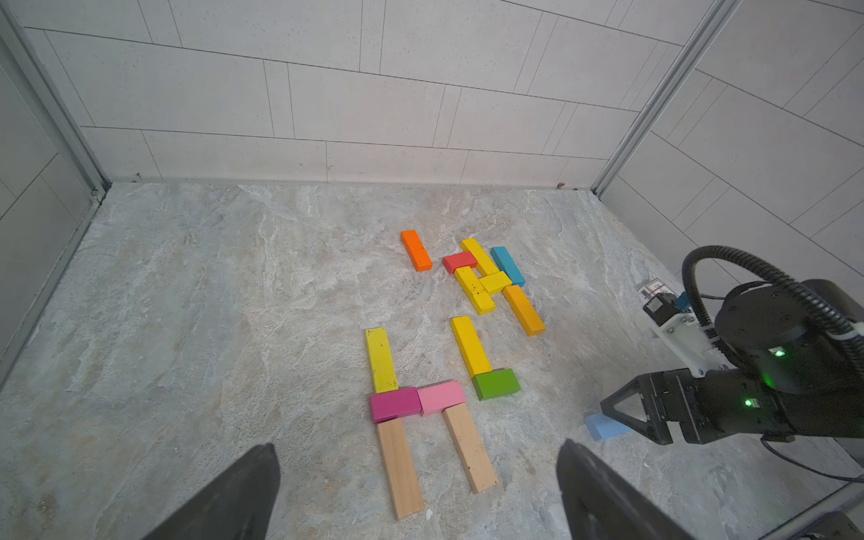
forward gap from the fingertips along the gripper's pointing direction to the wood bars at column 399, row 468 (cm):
14
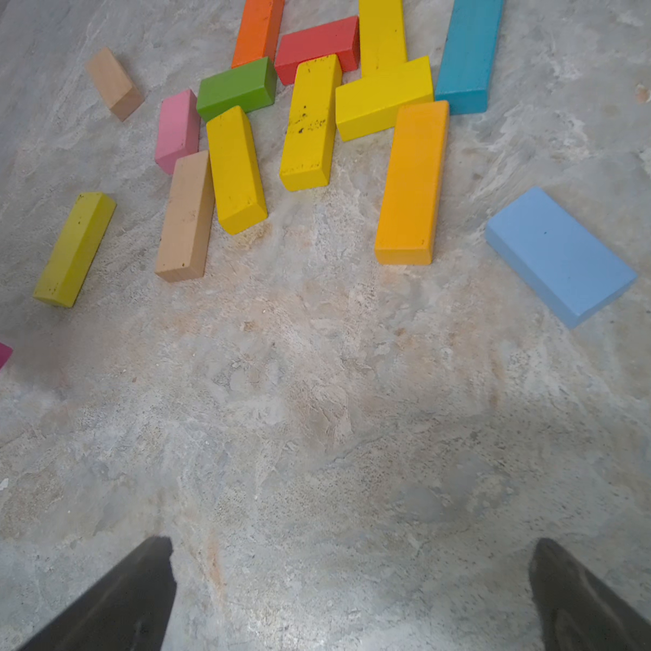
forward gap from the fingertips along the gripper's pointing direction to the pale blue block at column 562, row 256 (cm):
10
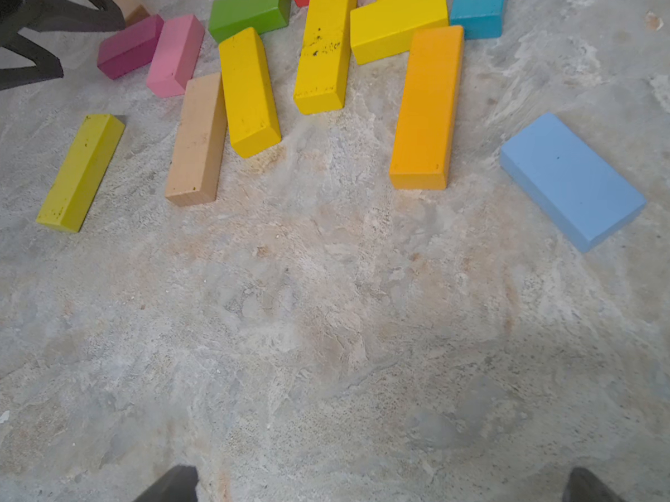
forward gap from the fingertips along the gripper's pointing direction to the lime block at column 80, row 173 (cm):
22
